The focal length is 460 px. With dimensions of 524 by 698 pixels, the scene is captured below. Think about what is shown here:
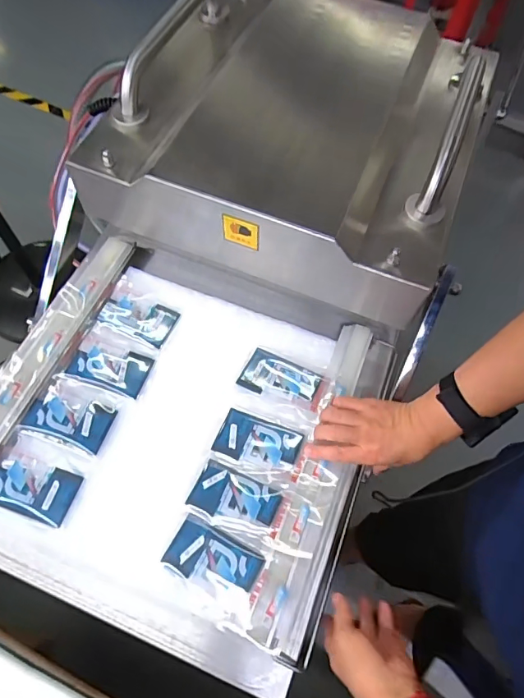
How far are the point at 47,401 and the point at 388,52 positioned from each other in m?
0.831

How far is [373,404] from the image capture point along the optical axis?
55.5 centimetres

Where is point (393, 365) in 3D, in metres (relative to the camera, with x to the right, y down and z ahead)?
(0.189, 0.024, 0.659)

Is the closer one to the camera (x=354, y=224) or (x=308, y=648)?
(x=308, y=648)

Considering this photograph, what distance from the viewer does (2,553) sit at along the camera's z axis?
0.532 metres

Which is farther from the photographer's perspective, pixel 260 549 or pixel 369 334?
pixel 369 334

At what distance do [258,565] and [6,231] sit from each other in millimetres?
1173

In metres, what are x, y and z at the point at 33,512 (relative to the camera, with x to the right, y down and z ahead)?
(-0.267, 0.191, 0.534)

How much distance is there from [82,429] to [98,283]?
21.2 centimetres

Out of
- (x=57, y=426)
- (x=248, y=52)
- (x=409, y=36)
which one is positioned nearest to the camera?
(x=57, y=426)

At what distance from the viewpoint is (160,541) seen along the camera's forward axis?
0.528 meters

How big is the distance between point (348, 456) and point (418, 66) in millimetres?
714

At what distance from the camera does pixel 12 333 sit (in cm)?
139.9

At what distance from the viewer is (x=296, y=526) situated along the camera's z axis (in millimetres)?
524

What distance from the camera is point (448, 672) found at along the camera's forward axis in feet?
1.268

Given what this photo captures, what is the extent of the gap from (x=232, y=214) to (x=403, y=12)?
50.7 cm

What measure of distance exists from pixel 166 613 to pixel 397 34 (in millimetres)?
956

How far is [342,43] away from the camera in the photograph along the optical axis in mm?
830

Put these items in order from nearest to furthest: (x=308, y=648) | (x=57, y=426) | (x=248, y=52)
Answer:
(x=308, y=648), (x=57, y=426), (x=248, y=52)

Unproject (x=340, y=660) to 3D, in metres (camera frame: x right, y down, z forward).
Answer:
(0.078, 0.308, 0.452)

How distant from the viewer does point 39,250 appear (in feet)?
4.550

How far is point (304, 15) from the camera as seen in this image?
2.596 feet

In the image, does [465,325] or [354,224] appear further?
[465,325]
